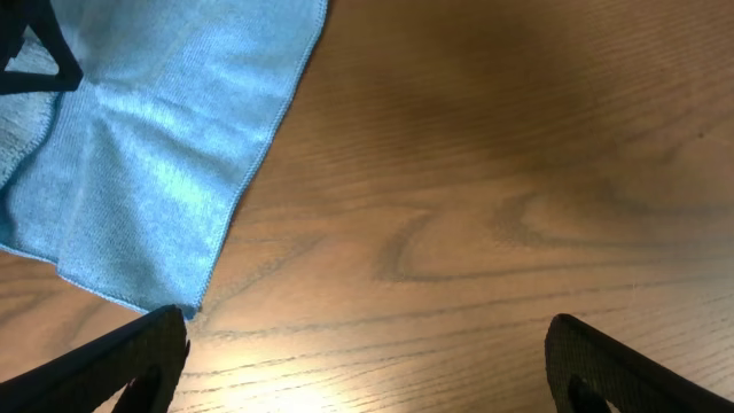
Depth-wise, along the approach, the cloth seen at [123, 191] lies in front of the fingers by 173 millimeters.
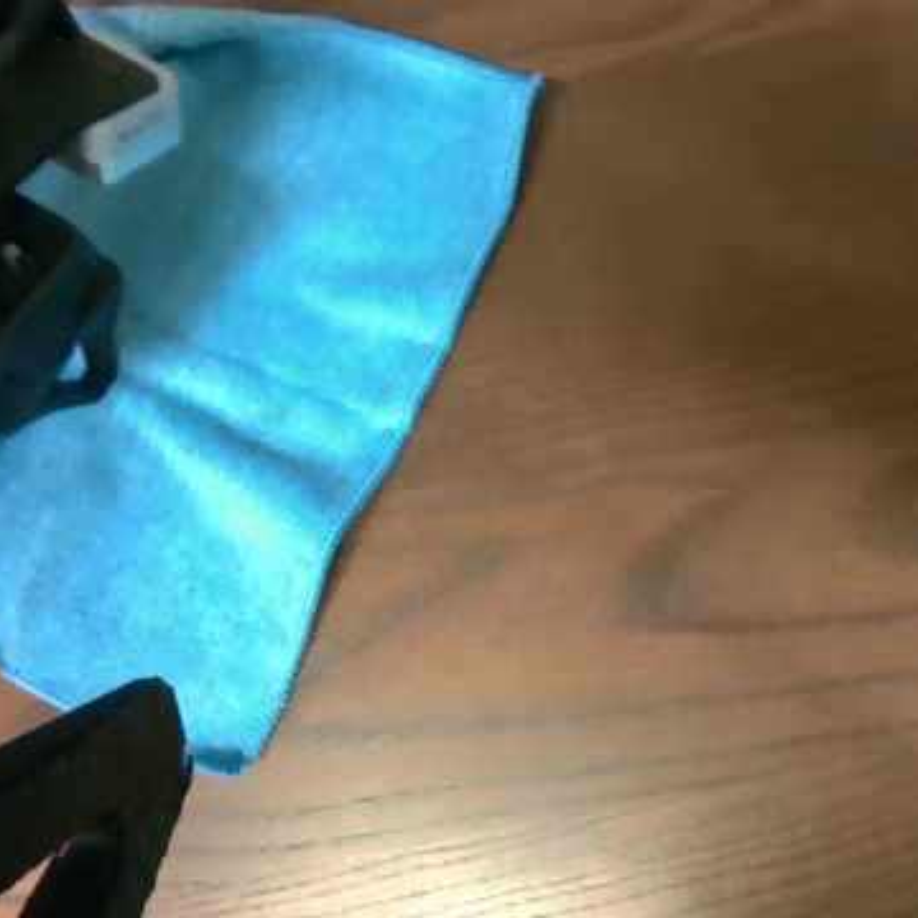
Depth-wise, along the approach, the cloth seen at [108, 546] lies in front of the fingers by 196 millimeters.
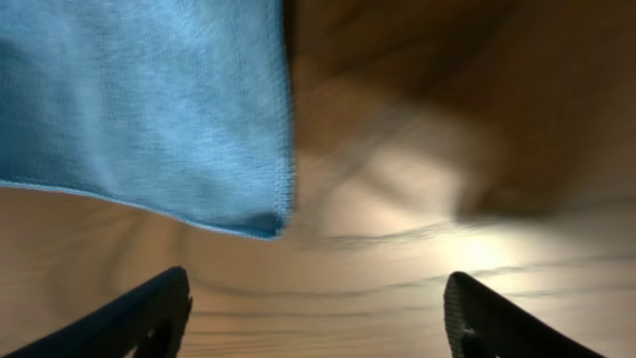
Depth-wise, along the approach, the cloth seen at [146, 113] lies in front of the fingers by 74 millimeters.
